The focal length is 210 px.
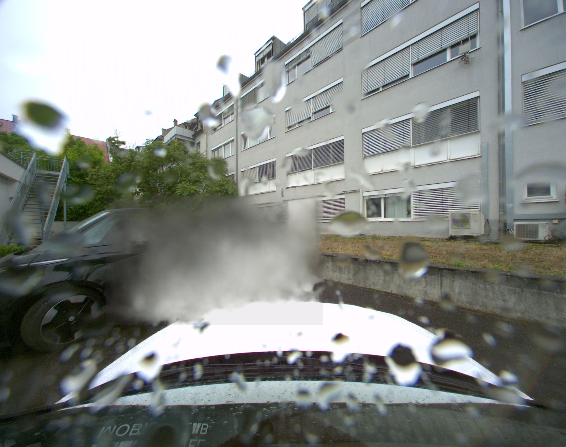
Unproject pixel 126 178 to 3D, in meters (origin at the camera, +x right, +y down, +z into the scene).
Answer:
(-11.07, -2.96, 14.58)

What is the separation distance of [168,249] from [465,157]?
9.92 metres

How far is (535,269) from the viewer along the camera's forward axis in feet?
10.9

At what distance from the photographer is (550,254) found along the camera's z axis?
445cm

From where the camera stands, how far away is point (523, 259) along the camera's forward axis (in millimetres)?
3989

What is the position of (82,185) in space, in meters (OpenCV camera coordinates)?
(-14.97, -2.63, 15.51)

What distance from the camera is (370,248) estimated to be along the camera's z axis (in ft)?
20.0

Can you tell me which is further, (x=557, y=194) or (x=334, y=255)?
(x=557, y=194)

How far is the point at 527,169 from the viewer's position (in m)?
6.67

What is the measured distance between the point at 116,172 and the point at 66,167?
463cm

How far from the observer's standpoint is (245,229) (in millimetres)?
4901

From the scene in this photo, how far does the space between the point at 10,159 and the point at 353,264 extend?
14.6m

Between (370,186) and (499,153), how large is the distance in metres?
4.39

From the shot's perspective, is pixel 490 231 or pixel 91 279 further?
pixel 490 231

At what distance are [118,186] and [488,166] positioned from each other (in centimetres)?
1876

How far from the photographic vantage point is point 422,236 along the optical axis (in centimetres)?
866

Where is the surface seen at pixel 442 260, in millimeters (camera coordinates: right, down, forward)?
(3040, 746, 4137)

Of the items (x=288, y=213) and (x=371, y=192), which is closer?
(x=371, y=192)

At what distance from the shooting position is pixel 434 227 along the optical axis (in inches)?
330

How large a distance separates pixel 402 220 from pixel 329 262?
5.61 m

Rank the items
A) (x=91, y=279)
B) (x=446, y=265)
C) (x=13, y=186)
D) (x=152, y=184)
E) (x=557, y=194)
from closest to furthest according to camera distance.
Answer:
(x=91, y=279) → (x=446, y=265) → (x=557, y=194) → (x=13, y=186) → (x=152, y=184)

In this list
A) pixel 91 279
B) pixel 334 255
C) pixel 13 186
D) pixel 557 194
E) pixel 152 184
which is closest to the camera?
pixel 91 279

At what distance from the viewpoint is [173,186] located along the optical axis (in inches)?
560
